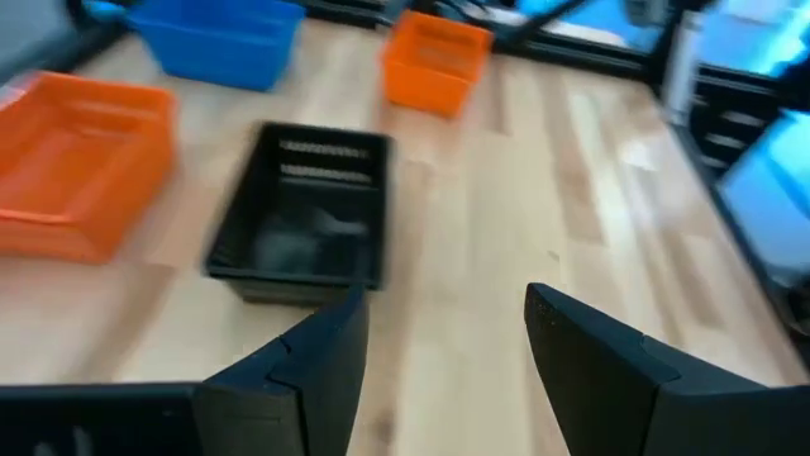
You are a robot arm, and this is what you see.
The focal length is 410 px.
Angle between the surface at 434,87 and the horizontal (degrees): 80
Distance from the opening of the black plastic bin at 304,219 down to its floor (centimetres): 5
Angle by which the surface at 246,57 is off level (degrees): 83
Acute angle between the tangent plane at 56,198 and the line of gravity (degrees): 88
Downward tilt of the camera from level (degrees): 47
